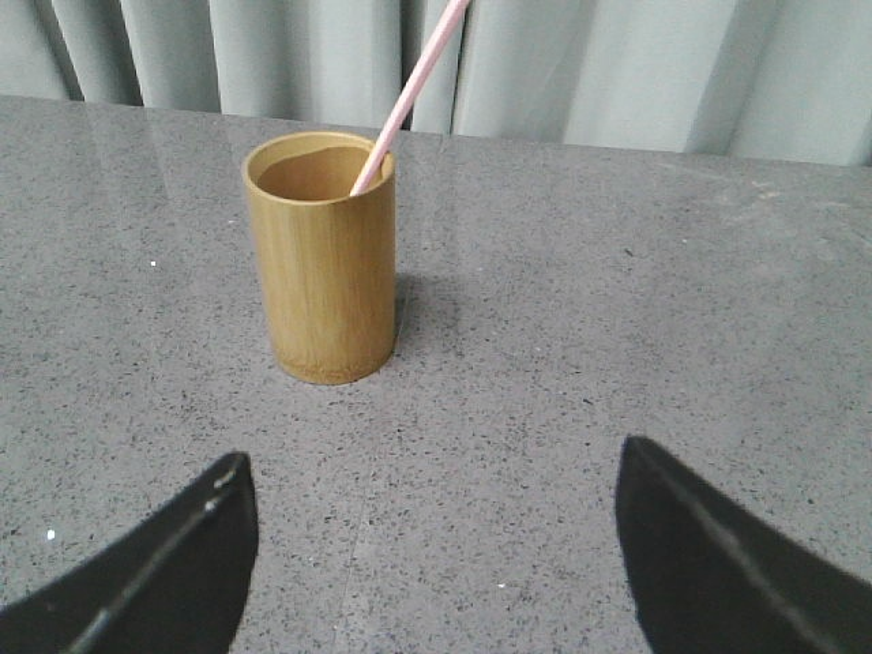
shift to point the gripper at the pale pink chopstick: left by 21 mm, then up by 46 mm
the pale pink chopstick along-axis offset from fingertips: 275 mm
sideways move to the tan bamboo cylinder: left by 60 mm
